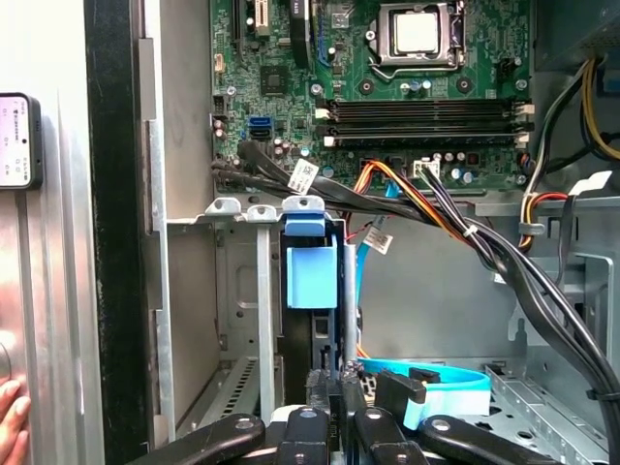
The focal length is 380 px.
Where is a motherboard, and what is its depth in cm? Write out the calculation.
Location: (341, 84)
Endpoints: (213, 97), (529, 97)
Size in the image = 529 - 213 = 316 px
Actual size: about 24.2 cm
Depth = focal length * actual size / size in the image = 380 * 24.2 / 316 = 29.1 cm
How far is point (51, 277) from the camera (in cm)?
32.8
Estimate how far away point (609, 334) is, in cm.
21.1
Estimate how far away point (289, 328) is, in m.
0.168
